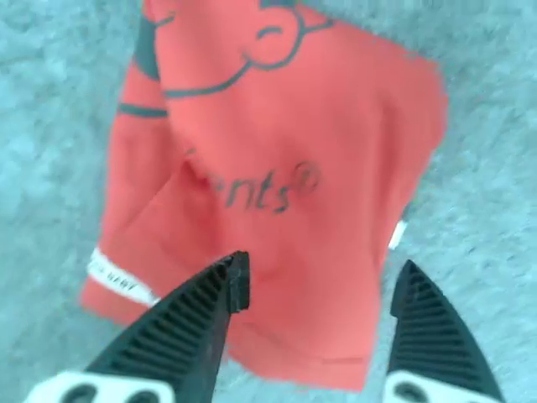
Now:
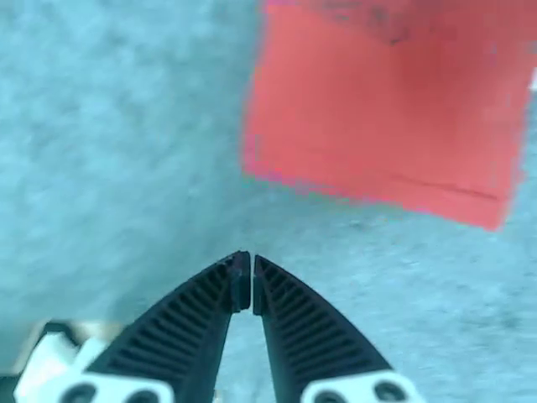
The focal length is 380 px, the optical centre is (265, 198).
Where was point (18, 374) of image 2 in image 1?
out of view
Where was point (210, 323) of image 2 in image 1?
on the gripper
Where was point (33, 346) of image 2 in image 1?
out of view
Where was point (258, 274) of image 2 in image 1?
on the gripper
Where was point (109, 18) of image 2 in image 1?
out of view
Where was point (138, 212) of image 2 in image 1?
out of view
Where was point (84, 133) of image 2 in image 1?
out of view
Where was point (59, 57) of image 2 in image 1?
out of view
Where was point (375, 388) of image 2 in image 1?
on the gripper
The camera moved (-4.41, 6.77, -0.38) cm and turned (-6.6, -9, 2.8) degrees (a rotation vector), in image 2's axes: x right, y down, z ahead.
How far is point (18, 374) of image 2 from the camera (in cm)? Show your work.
In image 1: out of view, so can't triangulate
Depth ≈ 27.7 cm
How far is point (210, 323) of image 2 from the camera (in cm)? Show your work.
In image 1: it moves with the camera, so can't triangulate
Depth ≈ 9.7 cm
